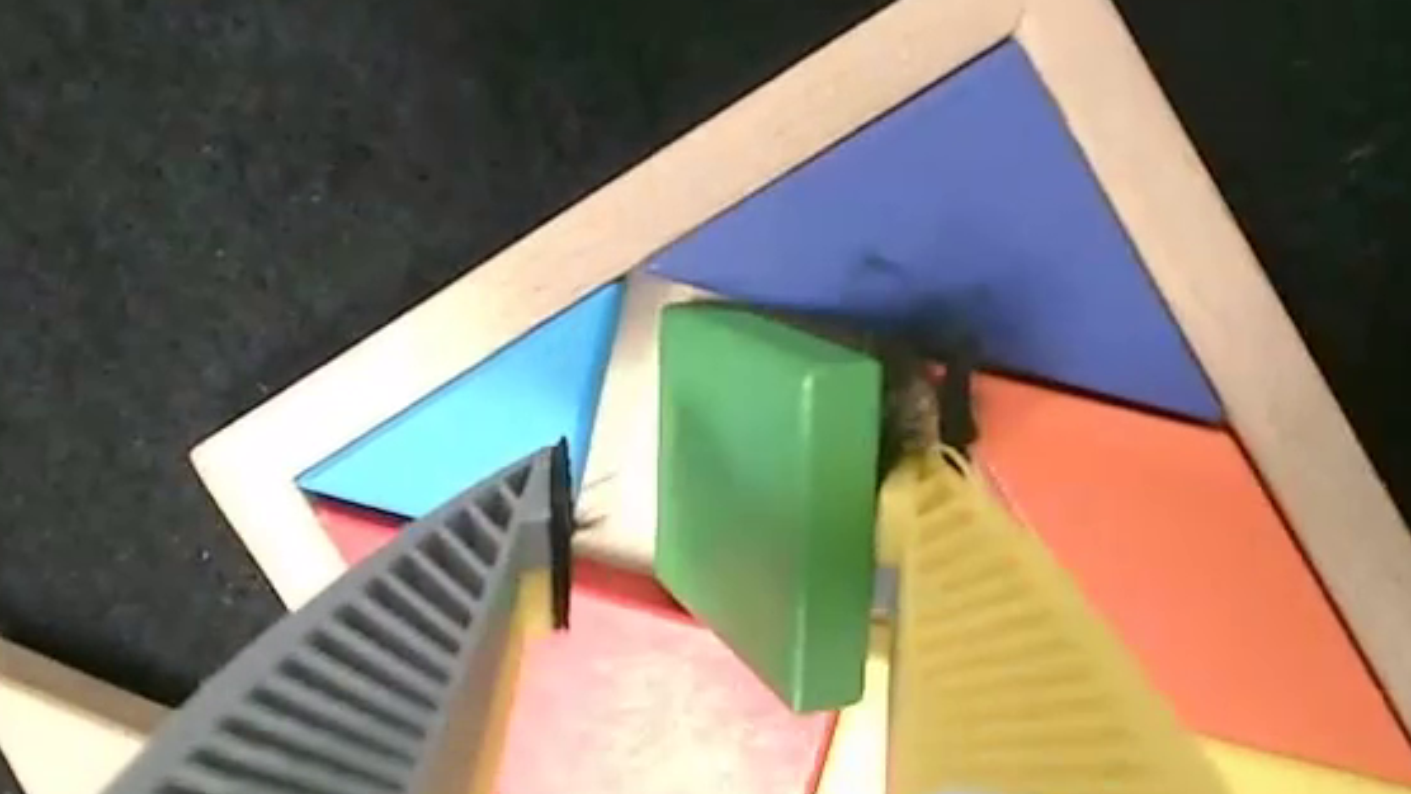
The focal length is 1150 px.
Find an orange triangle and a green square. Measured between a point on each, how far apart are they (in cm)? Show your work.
Orange triangle: pixel (1161, 554), depth ≈ 13.3 cm
Green square: pixel (765, 490), depth ≈ 11.3 cm
Difference across the image ≈ 4.9 cm
Depth difference = 13.3 - 11.3 = 2.0 cm
Distance = √(difference across the image² + depth difference²) = √(4.9² + 2.0²) = 5.3 cm
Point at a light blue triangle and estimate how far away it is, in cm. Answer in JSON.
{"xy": [475, 427], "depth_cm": 14.3}
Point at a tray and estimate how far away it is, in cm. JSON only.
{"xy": [1161, 201], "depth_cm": 12.6}
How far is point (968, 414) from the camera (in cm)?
13.2
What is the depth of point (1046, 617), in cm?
9.7
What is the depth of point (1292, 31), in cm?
12.4
